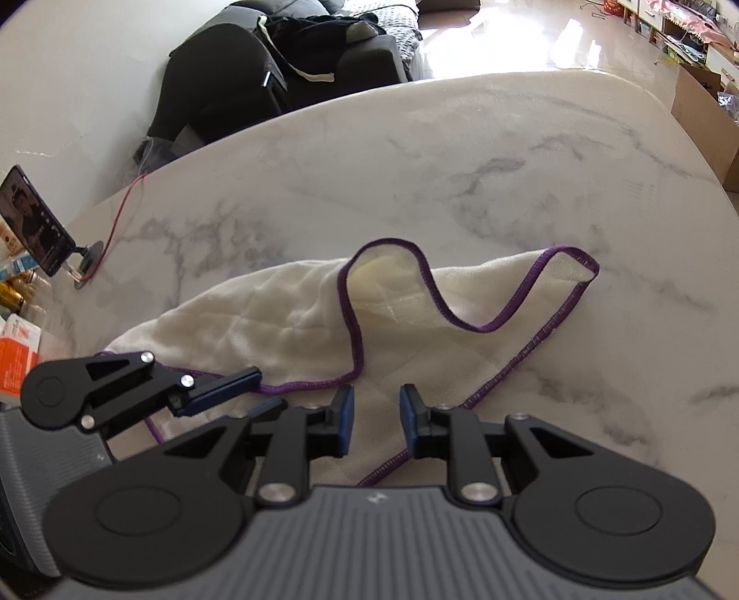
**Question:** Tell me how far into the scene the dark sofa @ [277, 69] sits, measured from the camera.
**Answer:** 75.1cm, roughly.

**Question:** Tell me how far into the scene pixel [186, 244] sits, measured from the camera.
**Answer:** 30.3cm, roughly.

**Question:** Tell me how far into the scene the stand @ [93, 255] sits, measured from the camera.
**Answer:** 38.0cm, roughly.

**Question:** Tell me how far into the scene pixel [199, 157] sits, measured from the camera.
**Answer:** 38.4cm, roughly.

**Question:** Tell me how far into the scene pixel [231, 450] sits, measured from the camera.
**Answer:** 6.8cm, roughly.

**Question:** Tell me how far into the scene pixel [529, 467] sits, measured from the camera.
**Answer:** 6.3cm, roughly.

